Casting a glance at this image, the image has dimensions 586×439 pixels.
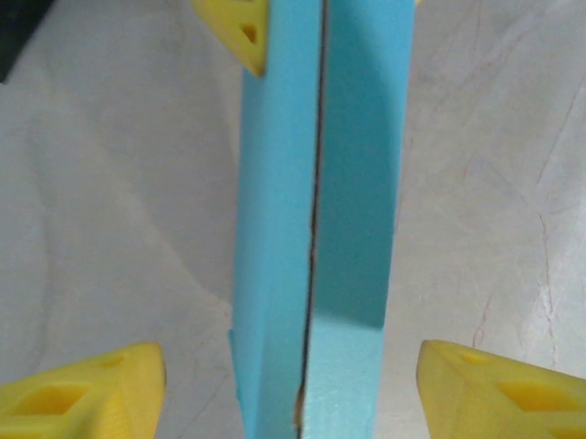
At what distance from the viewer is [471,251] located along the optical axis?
8.50 inches

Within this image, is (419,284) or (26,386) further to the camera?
(419,284)

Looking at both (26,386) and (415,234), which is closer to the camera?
(26,386)

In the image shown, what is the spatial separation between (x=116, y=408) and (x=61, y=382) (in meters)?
0.012

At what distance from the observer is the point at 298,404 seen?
8.9cm

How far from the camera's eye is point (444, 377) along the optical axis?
0.260ft

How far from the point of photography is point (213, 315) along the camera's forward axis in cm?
24.3

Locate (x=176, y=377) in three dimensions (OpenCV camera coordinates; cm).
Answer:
(-7.7, 10.4, 24.5)

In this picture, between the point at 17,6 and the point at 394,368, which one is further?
the point at 17,6

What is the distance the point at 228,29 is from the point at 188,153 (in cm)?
15.1

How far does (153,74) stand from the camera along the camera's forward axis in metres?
0.266

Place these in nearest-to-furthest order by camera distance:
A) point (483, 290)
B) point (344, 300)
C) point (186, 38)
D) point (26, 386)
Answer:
point (26, 386) < point (344, 300) < point (483, 290) < point (186, 38)

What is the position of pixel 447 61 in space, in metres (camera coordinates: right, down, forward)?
(0.093, -0.095, 0.227)

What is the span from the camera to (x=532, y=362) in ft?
0.674

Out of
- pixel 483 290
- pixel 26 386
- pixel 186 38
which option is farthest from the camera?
pixel 186 38

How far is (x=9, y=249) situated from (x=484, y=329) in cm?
33.2

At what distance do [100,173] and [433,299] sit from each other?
240mm

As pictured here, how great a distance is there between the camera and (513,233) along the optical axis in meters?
0.212

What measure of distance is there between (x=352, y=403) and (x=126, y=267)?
0.213 meters

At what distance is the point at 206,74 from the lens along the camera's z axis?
0.845ft

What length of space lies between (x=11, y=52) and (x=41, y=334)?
0.215m

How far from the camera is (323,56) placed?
0.091 meters

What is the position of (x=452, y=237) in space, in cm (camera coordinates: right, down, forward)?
(9.2, 1.1, 21.8)
